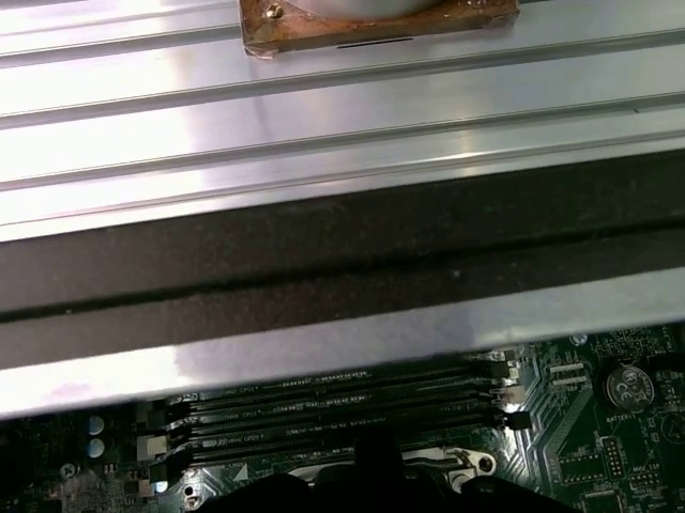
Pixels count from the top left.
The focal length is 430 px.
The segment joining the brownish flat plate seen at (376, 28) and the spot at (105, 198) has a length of eighteen centimetres.
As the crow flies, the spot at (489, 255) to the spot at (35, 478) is twenty-two centimetres.
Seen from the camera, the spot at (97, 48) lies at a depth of twenty-five centimetres.
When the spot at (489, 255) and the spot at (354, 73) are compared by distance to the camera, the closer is the spot at (489, 255).
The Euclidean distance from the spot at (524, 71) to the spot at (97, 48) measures twenty-five centimetres.
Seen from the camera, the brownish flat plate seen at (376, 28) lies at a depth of twenty-four centimetres.
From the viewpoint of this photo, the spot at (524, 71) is twenty-four centimetres away.
